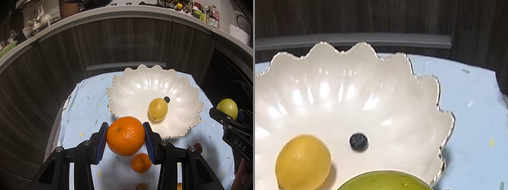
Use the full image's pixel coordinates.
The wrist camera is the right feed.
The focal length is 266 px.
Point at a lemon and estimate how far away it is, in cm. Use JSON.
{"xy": [303, 163], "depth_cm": 23.5}
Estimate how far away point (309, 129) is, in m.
0.329
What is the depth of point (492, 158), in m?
0.285
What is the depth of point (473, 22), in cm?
57.3
